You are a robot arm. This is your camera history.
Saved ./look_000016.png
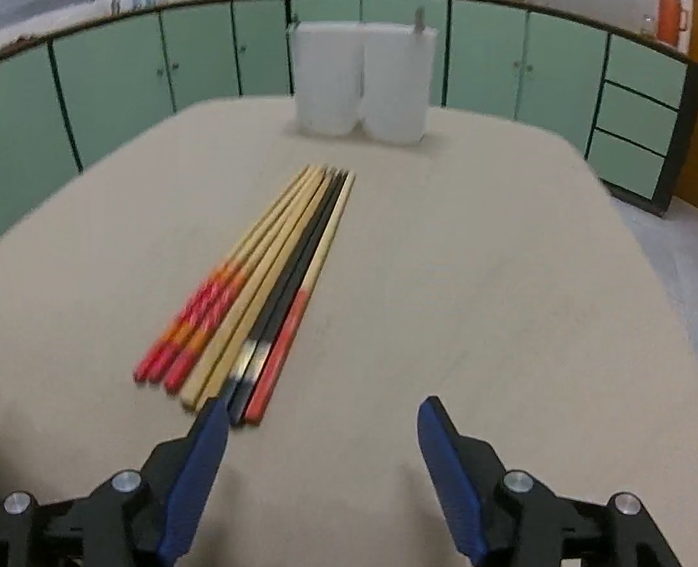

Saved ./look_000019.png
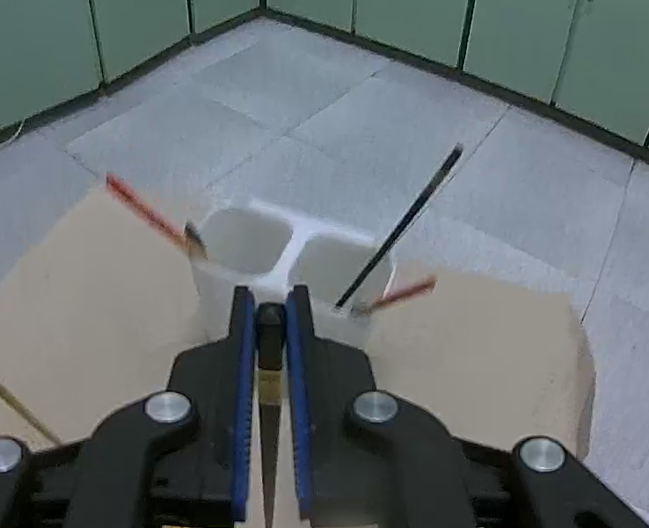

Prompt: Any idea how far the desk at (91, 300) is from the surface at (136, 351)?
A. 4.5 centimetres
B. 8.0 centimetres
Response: B.

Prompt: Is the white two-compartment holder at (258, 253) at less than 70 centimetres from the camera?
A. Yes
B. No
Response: A.

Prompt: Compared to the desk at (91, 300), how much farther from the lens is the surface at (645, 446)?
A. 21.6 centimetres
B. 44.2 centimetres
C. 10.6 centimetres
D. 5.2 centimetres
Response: B.

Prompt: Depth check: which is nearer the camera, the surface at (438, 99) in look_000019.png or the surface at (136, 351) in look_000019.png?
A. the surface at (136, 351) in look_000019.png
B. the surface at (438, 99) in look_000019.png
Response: A.

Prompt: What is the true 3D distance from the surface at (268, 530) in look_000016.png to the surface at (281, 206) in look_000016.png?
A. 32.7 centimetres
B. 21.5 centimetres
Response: B.

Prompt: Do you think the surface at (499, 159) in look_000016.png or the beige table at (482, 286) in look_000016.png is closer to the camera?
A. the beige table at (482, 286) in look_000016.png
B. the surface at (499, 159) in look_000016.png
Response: A.

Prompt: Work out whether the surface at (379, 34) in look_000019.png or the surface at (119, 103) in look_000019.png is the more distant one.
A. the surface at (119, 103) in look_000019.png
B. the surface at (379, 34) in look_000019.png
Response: B.

